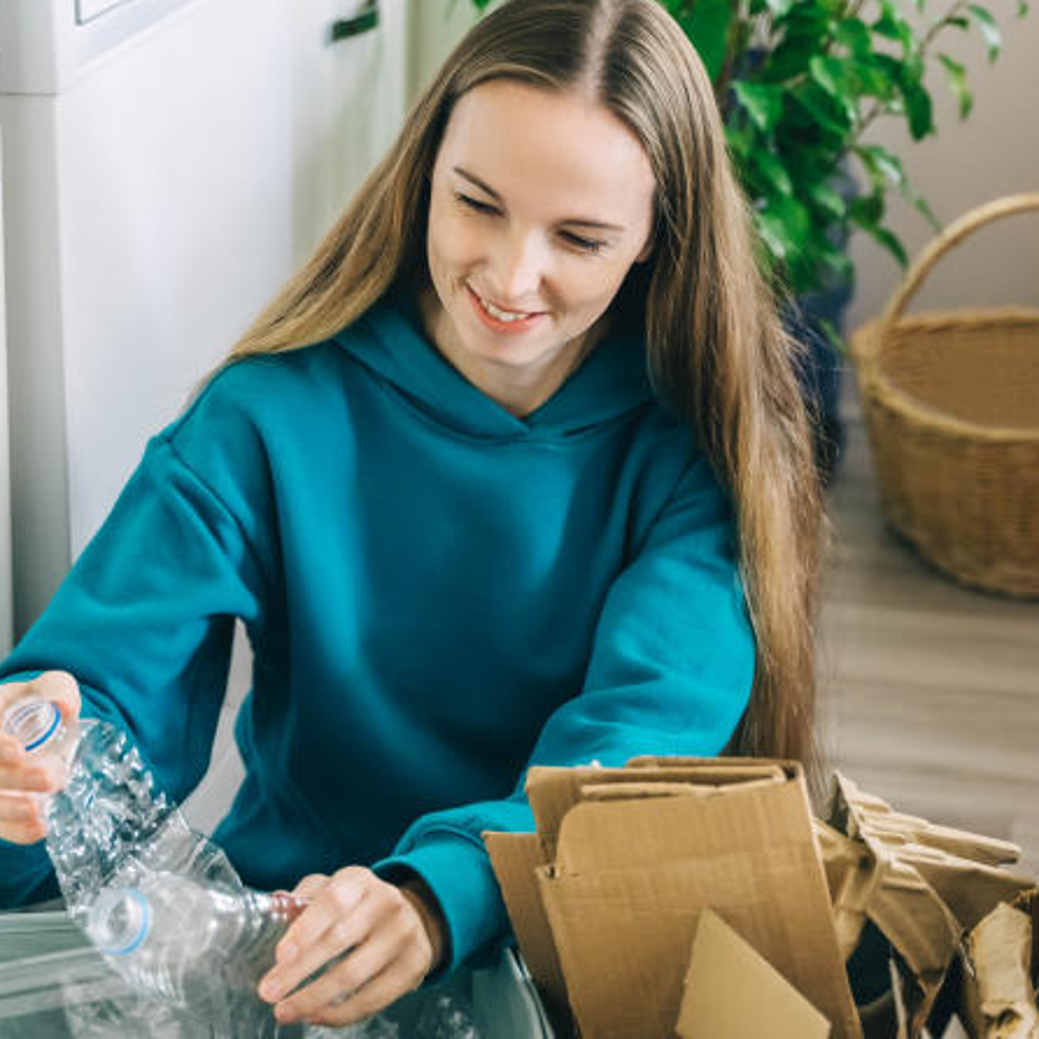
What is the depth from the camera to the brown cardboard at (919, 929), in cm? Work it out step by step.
Edge pixels: (874, 868), (950, 965)
Actual span across the line of sight ≈ 7.1 cm
Apparent span = sqrt((950 - 874)^2 + (965 - 868)^2) = 123 px
Focal length ≈ 2360 px
Distance = focal length * actual span / apparent span = 2360 * 7.1 / 123 = 136.2 cm
